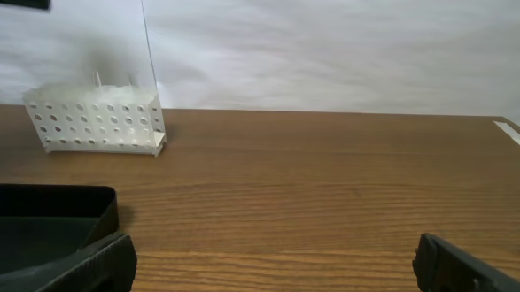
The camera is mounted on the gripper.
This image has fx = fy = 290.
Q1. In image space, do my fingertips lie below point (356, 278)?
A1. no

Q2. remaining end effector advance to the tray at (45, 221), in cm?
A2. 15.1 cm

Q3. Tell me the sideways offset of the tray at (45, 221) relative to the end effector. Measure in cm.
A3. left 27.4 cm

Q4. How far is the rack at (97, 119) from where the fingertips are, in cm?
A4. 43.9 cm

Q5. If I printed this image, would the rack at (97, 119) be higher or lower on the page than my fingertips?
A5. higher

